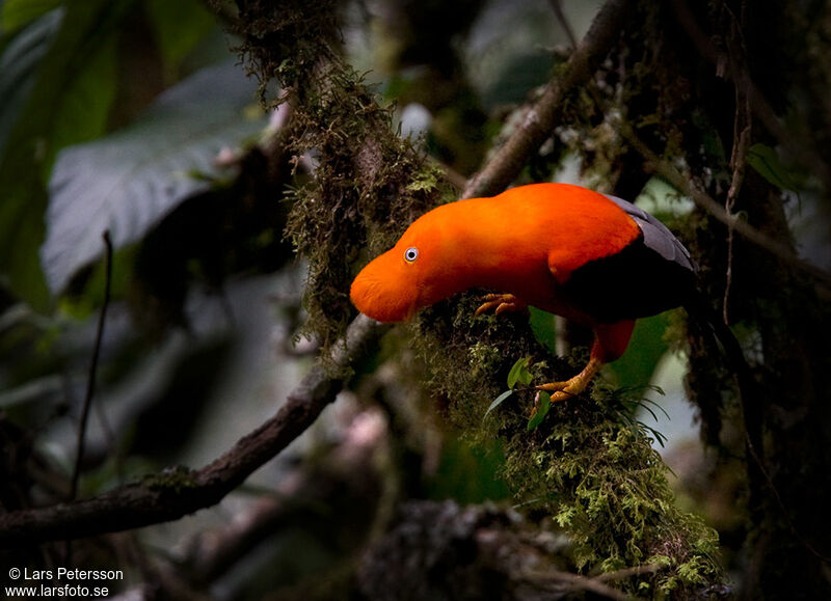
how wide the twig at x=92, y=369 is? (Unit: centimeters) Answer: about 0.6 cm
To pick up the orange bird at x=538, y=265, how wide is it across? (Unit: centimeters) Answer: about 13.0 cm
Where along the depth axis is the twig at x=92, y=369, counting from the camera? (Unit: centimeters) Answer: about 93.0 cm
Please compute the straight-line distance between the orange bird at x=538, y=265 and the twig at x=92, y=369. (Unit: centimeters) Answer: about 44.2 cm
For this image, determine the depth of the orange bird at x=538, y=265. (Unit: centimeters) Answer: about 68.4 cm
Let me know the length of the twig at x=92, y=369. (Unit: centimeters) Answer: about 24.0 cm
